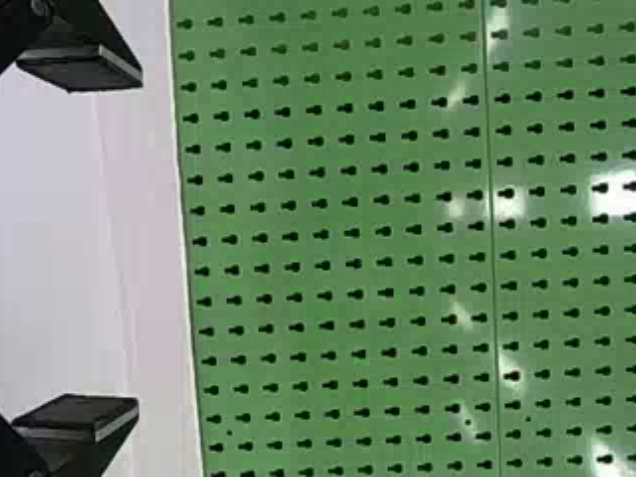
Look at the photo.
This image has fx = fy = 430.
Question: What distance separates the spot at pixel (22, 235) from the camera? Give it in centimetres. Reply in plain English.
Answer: The picture puts the spot at pixel (22, 235) at a depth of 54.9cm.

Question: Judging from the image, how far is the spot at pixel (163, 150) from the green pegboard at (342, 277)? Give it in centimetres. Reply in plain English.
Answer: Taking depth into account, the spot at pixel (163, 150) and the green pegboard at (342, 277) are 35.1cm apart.

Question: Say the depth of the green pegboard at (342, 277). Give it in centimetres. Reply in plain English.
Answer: The picture puts the green pegboard at (342, 277) at a depth of 69.9cm.

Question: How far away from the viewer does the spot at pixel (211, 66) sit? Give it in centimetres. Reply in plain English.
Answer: The picture puts the spot at pixel (211, 66) at a depth of 70.8cm.

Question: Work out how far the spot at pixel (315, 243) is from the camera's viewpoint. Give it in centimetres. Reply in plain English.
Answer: From the viewpoint of this photo, the spot at pixel (315, 243) is 70.1cm away.

